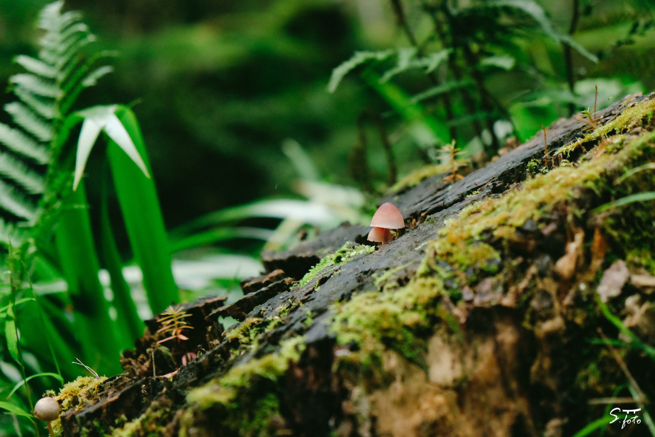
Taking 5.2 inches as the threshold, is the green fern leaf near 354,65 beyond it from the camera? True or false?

true

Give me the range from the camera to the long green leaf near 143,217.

10.9 inches

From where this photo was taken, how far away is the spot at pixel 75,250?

11.1 inches

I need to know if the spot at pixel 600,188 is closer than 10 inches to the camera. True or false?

true

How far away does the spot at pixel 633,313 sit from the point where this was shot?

5.8 inches

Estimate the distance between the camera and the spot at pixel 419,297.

5.8 inches

